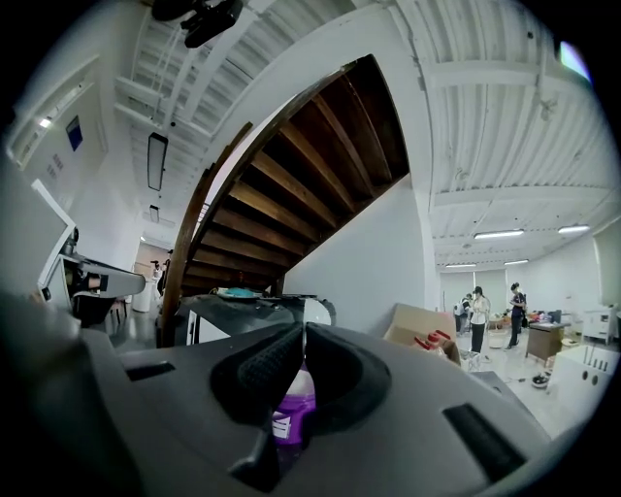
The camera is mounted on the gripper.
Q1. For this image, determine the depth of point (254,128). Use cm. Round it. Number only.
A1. 93

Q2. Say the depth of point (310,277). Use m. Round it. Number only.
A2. 1.80

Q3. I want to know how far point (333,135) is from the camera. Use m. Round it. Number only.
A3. 0.86

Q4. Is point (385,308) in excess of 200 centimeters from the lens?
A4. no

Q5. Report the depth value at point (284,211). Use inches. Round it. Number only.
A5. 52

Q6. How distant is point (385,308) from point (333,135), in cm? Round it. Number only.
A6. 154

